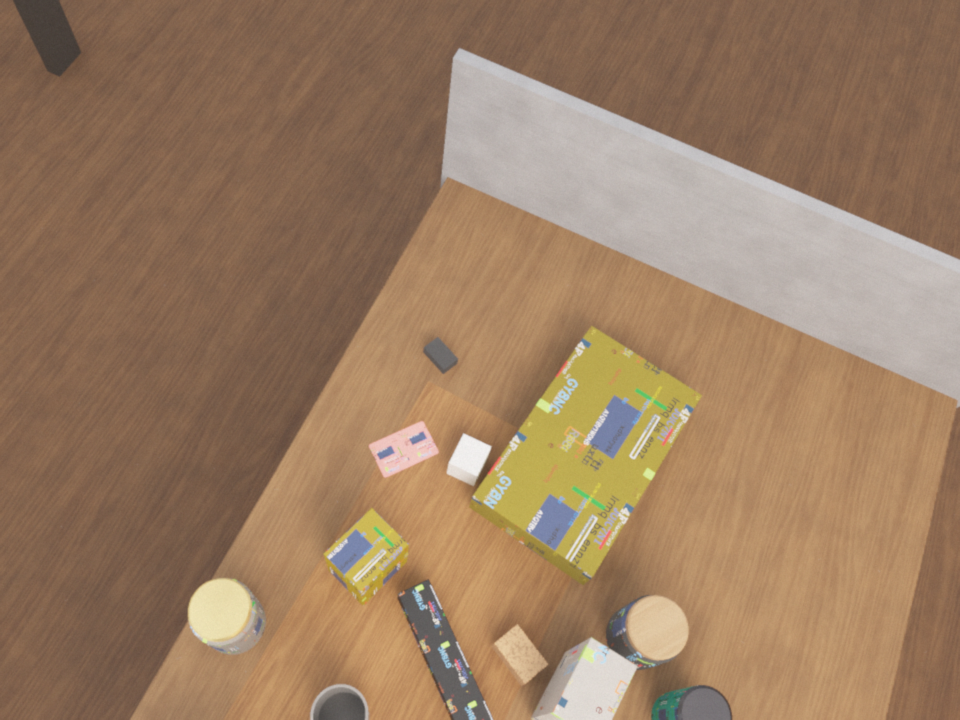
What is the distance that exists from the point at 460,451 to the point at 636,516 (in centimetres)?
27.0

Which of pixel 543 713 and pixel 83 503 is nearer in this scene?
pixel 543 713

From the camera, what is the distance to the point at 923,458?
1335mm

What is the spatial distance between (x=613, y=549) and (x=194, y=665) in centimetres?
57.2

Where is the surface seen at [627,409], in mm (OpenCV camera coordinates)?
(209, 70, 1251)

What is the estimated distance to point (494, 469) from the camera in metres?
1.196

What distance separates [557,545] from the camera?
1161 mm

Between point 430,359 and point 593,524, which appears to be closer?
point 593,524

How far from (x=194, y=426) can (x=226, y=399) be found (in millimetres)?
90

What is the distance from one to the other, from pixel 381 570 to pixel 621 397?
0.421 m

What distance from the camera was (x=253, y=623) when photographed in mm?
1050

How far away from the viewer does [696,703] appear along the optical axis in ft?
3.413

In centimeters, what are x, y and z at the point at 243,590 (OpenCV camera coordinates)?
(-27.8, 27.1, 103.7)

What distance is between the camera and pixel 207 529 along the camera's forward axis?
1.853 metres

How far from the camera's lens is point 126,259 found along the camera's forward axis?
209.2cm

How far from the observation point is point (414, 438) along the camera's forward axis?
126.7 centimetres

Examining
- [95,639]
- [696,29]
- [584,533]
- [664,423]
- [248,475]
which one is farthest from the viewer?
[696,29]
